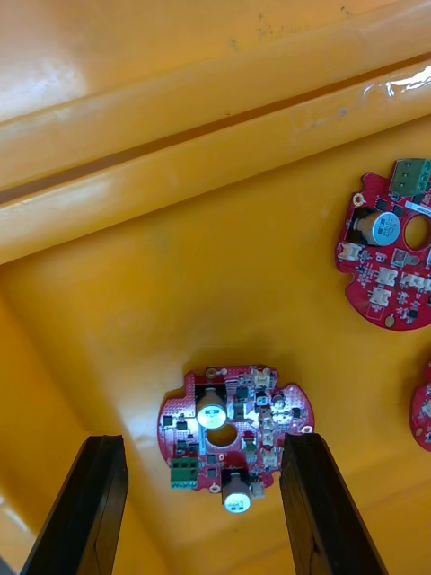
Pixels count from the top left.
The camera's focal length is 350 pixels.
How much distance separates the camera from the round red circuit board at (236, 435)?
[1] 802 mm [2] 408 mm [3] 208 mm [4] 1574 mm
3
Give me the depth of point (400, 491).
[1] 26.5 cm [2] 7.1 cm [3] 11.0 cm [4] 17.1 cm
1
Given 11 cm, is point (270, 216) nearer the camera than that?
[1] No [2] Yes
1
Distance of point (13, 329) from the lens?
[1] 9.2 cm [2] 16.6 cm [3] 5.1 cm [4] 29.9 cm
2
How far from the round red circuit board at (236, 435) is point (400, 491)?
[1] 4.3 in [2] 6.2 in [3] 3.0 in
2
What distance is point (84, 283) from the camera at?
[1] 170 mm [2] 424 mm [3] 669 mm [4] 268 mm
1
